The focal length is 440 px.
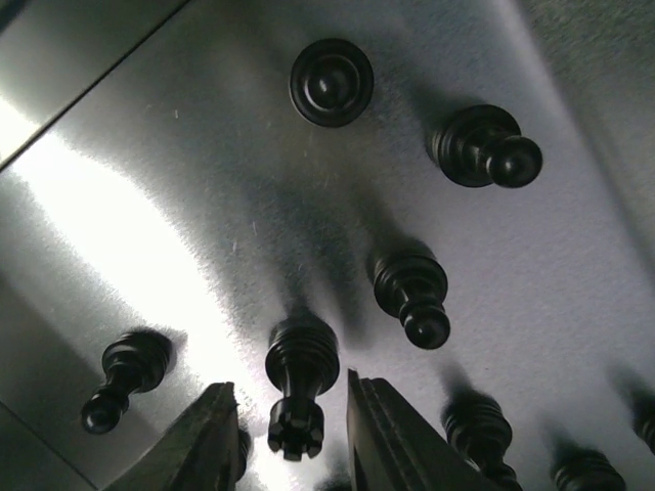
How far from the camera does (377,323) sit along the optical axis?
0.352 ft

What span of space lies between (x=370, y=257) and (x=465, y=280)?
0.074 feet

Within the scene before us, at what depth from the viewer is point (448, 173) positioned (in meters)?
0.090

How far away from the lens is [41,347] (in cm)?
11.0

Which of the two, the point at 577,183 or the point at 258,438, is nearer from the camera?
the point at 577,183

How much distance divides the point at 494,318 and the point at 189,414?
0.237 feet

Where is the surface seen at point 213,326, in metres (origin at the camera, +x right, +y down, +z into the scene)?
(-0.029, 0.020, 0.107)

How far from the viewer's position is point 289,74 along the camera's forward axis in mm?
87

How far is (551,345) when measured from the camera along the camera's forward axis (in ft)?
0.359

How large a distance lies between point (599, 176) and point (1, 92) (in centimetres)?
12.8

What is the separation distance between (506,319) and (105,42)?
10.7 cm

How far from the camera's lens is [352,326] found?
0.107 meters

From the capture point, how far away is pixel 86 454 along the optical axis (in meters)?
0.123

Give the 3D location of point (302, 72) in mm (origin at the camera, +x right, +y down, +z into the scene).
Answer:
(-5, -32, 80)

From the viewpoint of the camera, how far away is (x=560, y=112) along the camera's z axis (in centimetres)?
9.1

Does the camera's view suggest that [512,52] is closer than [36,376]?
Yes

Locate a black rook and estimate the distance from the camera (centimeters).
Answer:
[300, 385], 9.4 centimeters
